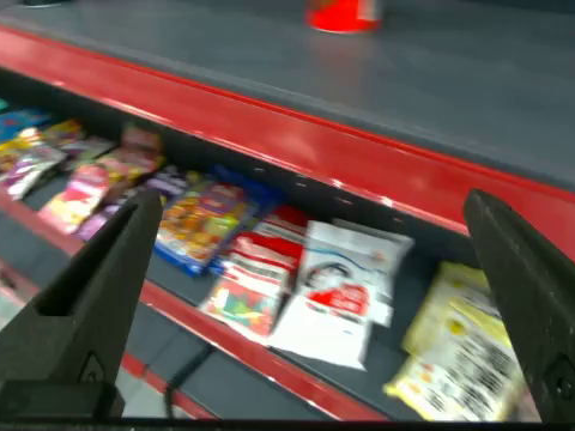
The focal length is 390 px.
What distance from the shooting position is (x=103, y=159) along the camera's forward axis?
88.6cm

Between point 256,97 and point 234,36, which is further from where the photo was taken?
point 234,36

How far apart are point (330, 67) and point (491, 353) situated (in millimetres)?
467

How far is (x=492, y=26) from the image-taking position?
39.7 cm

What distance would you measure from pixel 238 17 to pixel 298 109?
0.221m

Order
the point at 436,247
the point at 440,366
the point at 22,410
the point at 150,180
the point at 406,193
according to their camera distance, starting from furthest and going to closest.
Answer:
the point at 150,180 → the point at 436,247 → the point at 440,366 → the point at 406,193 → the point at 22,410

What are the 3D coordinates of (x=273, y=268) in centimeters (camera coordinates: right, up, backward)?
(-2.2, -8.6, -63.7)

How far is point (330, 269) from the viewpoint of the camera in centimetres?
62.8

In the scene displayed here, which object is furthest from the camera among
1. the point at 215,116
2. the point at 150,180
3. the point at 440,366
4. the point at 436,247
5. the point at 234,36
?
the point at 150,180

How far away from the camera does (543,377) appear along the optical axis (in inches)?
3.50

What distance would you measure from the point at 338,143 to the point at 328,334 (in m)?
0.393

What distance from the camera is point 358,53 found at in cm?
34.6

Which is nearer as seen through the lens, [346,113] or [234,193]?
[346,113]

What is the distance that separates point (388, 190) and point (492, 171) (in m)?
0.060

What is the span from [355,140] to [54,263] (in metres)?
1.199

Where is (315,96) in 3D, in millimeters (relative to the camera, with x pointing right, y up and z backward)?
(20, 84, -279)

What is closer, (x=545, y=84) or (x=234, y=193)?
(x=545, y=84)

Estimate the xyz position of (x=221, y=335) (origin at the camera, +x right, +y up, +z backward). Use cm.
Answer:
(-10.4, -19.0, -62.0)

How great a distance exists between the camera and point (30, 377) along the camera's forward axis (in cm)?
6.5

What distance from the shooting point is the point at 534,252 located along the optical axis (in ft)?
0.328

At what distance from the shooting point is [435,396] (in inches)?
20.51

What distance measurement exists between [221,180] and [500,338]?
1.837ft

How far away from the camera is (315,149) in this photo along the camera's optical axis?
27.2cm
